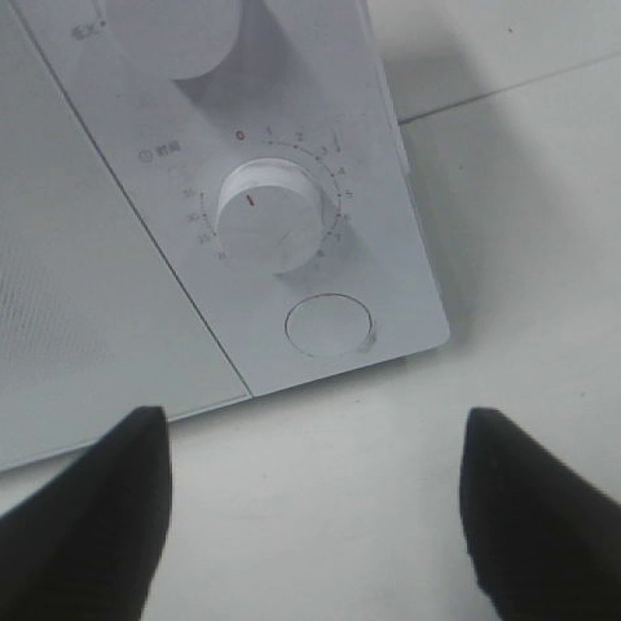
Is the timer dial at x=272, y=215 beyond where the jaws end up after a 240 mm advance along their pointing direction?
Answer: No
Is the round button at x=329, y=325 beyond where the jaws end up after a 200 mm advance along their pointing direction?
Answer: No
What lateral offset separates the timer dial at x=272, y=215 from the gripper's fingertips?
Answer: Roughly 0.011 m to the left.
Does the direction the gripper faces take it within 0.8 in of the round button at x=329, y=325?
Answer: No
